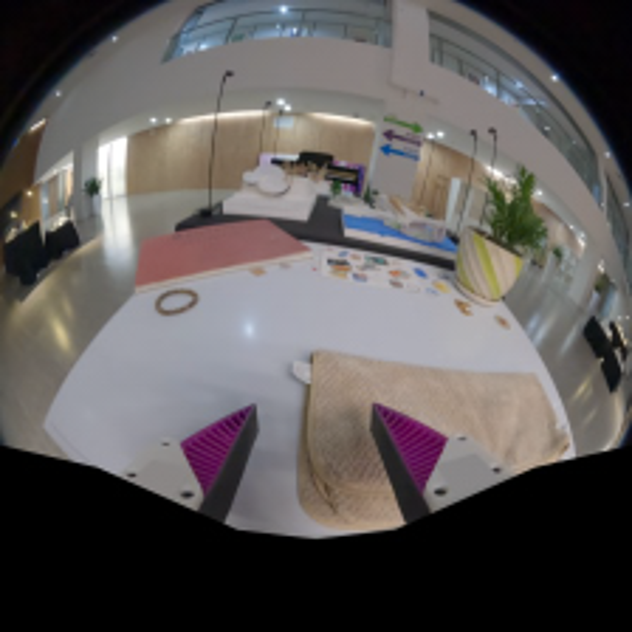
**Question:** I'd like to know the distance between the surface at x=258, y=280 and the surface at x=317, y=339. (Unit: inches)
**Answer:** 6.7 inches

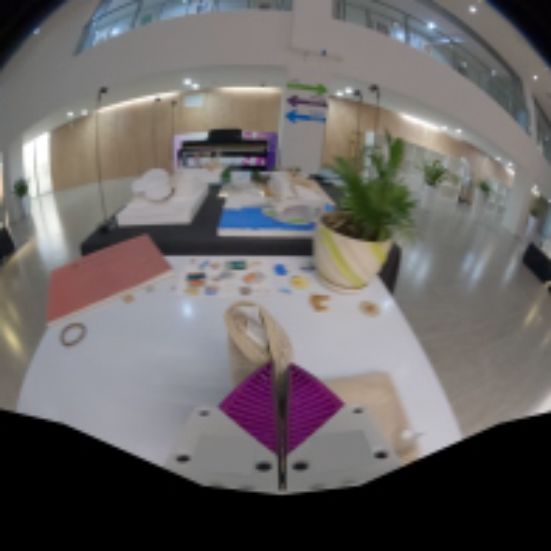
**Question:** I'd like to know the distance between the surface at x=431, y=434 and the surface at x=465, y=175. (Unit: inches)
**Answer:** 313.4 inches

